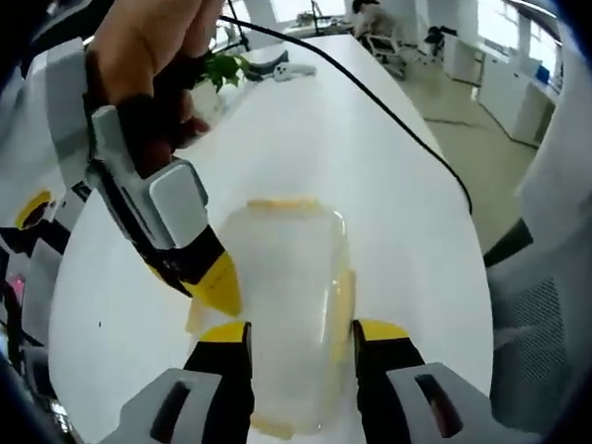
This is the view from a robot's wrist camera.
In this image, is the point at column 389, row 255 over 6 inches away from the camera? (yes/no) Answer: yes
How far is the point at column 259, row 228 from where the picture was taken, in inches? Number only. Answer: 10.2
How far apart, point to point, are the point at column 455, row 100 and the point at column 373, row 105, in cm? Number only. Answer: 248.3
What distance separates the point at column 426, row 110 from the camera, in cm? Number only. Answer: 158.8
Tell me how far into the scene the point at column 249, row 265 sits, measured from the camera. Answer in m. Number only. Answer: 0.233
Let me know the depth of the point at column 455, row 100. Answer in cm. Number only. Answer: 164.8
